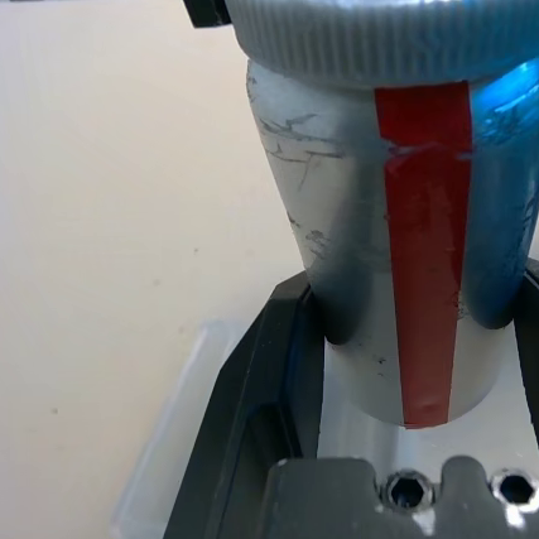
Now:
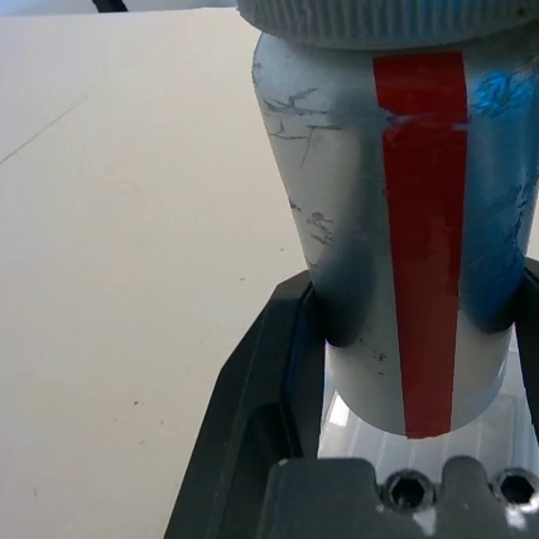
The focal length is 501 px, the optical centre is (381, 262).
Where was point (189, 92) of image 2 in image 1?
[100, 94]
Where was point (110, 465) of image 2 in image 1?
[24, 497]
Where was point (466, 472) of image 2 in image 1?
on the gripper
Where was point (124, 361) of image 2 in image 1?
[37, 389]
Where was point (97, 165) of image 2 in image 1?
[1, 179]
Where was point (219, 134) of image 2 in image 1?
[131, 140]
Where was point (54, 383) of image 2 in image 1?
out of view
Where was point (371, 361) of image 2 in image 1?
on the gripper
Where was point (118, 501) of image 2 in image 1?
[33, 533]
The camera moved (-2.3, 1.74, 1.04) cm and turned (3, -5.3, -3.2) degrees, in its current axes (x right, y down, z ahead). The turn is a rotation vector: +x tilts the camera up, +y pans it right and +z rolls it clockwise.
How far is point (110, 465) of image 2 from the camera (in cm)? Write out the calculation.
Match in image 1: (24, 497)
Lens distortion: small
Without the rotation = (24, 497) rotated by (-3, 5.3, 3.2) degrees = (70, 496)
Parallax in x = 70 - 110 = -40 px
Pixels from centre = 70 - 381 = -311 px
Depth = (focal length × move right - pixels from centre × move ahead) / parallax = (501 × (-2.3) - (-311) × 1.04) / (-40) = (-1152.3 - (-323.44)) / (-40) = -828.86 / (-40) = 20.7 cm
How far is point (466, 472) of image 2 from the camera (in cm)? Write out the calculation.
Match in image 1: it moves with the camera, so can't triangulate
Depth by eye ≈ 7.1 cm
